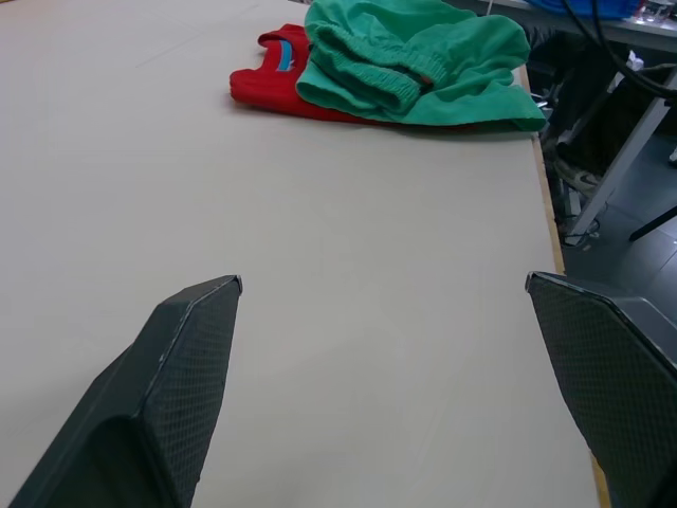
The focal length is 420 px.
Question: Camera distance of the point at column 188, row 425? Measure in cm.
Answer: ~6.7 cm

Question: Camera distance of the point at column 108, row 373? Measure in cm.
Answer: ~6.2 cm

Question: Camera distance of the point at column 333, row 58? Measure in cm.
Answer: ~35.3 cm

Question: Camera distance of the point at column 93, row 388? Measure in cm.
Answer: ~6.0 cm

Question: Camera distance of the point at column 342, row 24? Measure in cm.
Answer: ~40.3 cm

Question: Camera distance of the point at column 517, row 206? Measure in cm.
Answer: ~30.9 cm

